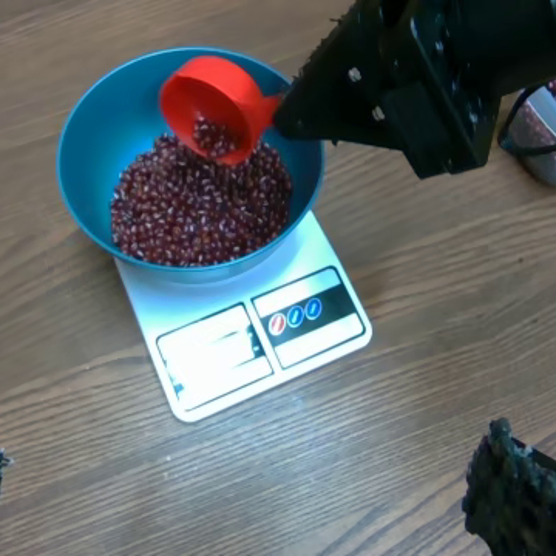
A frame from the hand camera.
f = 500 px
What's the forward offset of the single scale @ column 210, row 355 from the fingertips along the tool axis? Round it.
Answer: ~22 cm.
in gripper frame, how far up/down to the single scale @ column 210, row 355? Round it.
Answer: Down 13 cm.
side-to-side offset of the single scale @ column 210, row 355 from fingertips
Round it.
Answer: Left 2 cm.
